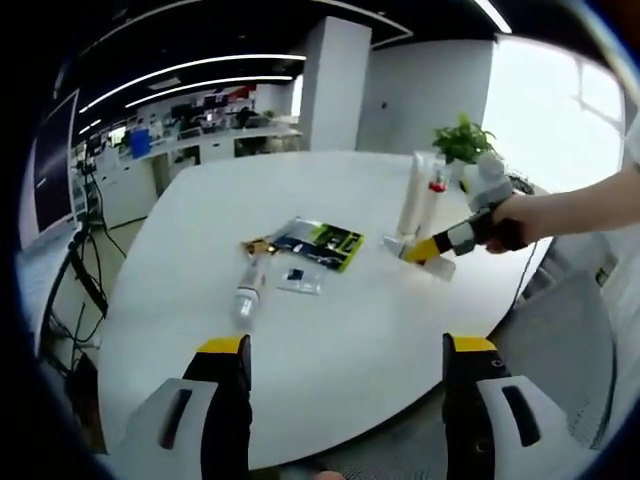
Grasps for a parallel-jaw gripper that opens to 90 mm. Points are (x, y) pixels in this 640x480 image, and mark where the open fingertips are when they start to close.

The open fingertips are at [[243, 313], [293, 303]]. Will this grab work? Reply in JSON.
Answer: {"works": false, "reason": "finger_hits_object"}

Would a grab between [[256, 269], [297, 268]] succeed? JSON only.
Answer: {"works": false, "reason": "finger_hits_object"}

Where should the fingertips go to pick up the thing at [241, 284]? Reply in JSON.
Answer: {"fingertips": [[233, 287], [275, 287]]}

